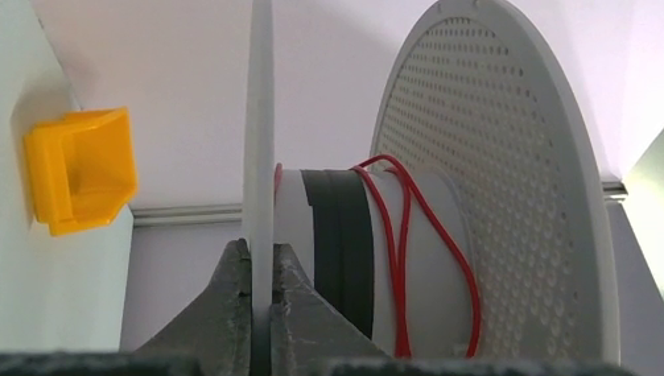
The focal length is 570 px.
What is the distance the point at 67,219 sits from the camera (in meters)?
0.59

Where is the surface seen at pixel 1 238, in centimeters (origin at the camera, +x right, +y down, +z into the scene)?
(-32.2, 4.9, 52.2)

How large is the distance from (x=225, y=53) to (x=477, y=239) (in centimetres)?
64.4

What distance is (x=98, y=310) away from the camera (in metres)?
0.79

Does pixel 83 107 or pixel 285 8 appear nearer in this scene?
pixel 285 8

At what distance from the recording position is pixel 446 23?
0.619 ft

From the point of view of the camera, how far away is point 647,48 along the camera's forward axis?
829 mm

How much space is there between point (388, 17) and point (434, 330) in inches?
24.66

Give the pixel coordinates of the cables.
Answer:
[396, 253]

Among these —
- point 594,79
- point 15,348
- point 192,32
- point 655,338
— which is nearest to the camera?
point 15,348

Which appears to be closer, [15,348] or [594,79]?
[15,348]

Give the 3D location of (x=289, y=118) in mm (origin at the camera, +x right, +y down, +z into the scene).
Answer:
(-67, -108, 875)

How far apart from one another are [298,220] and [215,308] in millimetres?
80

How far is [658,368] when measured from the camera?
95.9 centimetres

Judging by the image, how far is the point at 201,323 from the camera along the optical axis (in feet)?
0.29

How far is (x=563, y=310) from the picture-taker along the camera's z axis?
0.401ft

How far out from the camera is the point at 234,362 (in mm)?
74

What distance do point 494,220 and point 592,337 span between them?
4.7 cm
